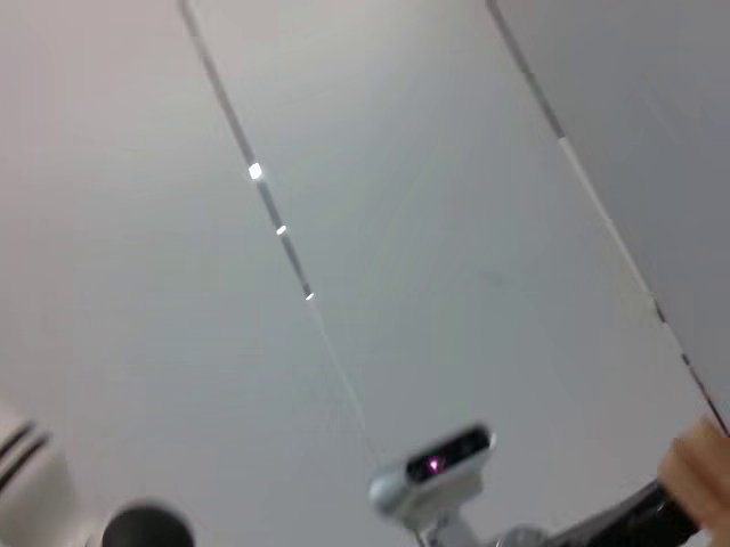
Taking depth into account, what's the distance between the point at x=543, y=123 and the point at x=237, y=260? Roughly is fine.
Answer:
47 cm
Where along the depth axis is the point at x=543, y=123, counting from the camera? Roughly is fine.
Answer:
98 cm
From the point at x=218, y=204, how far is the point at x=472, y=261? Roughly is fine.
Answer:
35 cm
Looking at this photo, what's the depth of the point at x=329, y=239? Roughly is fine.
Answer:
92 cm
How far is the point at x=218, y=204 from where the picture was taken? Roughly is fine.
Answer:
92 cm
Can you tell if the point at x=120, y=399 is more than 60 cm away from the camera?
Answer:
yes
